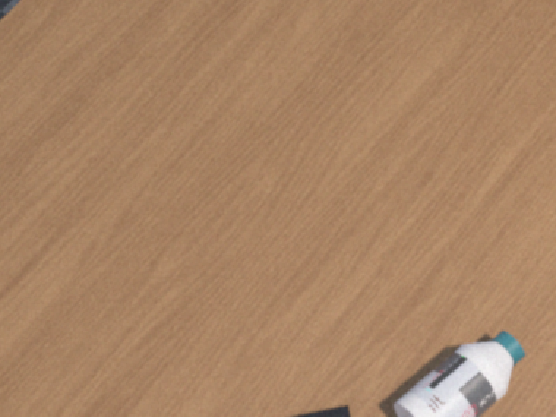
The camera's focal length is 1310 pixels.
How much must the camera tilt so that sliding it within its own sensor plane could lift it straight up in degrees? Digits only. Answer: 67
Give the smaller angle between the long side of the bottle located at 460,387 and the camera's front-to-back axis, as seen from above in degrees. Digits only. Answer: 50
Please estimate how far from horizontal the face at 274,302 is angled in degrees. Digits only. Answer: 0
